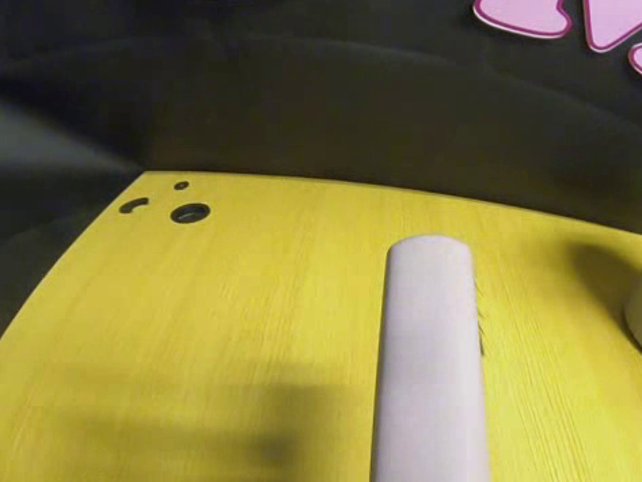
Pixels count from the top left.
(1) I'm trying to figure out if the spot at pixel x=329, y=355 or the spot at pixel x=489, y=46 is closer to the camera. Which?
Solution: the spot at pixel x=329, y=355
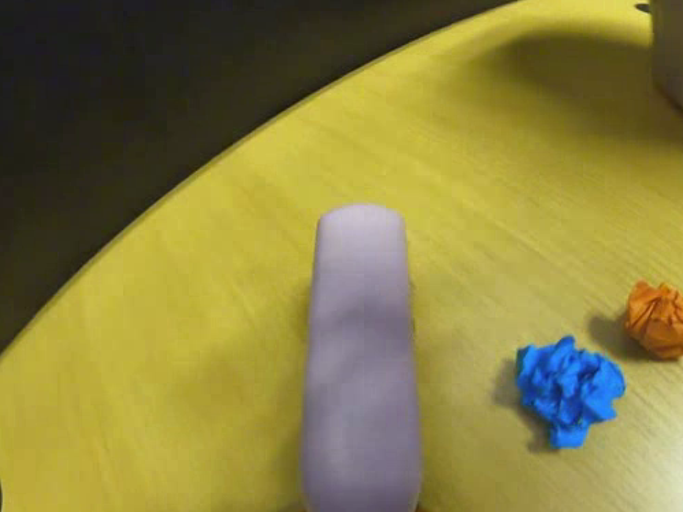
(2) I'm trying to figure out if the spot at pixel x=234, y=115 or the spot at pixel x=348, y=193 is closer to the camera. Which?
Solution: the spot at pixel x=348, y=193
